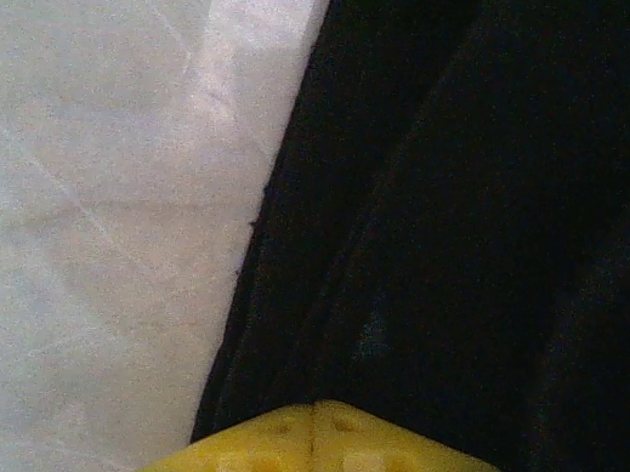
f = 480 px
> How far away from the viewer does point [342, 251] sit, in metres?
approximately 0.074 m
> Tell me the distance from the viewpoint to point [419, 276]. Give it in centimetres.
approximately 7.5 cm
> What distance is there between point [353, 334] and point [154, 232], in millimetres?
approximately 35 mm
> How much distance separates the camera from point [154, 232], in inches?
approximately 2.6 in
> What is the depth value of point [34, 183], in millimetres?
approximately 59 mm
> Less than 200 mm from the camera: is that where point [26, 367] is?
yes
